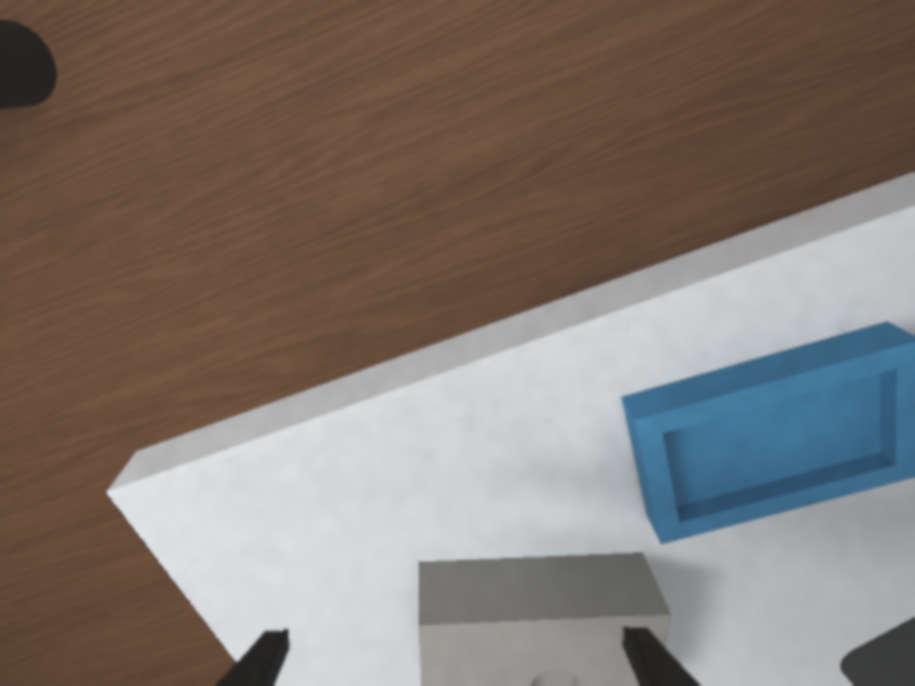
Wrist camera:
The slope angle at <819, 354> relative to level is 90°.
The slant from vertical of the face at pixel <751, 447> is 90°.
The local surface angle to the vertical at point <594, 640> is 90°.
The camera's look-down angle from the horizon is 65°.
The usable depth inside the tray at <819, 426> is 8mm.
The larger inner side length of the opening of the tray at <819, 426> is 77mm.
